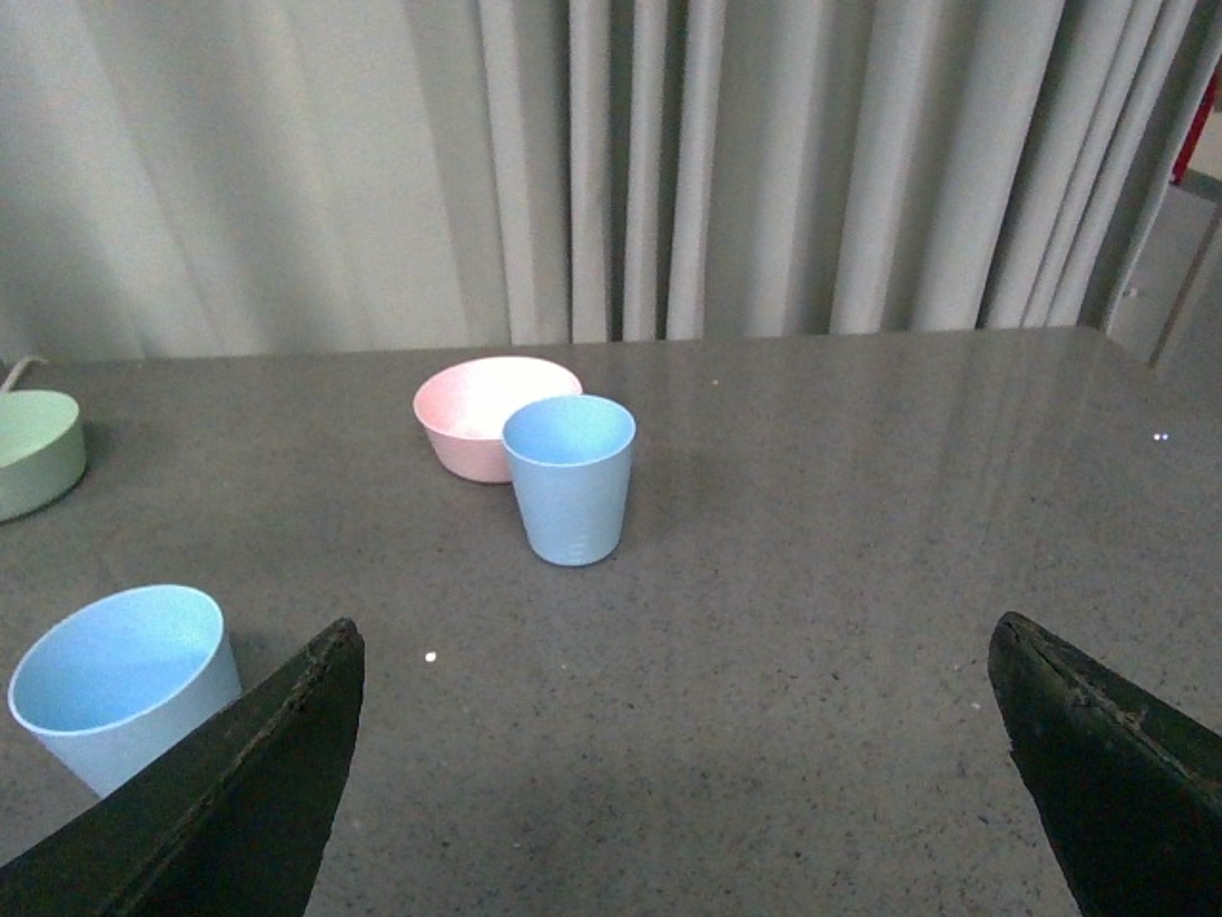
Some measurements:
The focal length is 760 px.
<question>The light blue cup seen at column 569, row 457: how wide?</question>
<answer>64 mm.</answer>
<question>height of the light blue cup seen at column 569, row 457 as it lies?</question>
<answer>79 mm.</answer>
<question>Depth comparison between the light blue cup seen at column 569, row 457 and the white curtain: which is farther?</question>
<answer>The white curtain.</answer>
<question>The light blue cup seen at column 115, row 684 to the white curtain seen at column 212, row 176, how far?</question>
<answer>462 mm.</answer>
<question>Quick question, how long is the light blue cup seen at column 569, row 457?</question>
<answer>100 mm.</answer>
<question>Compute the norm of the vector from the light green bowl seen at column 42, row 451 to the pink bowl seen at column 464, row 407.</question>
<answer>283 mm.</answer>
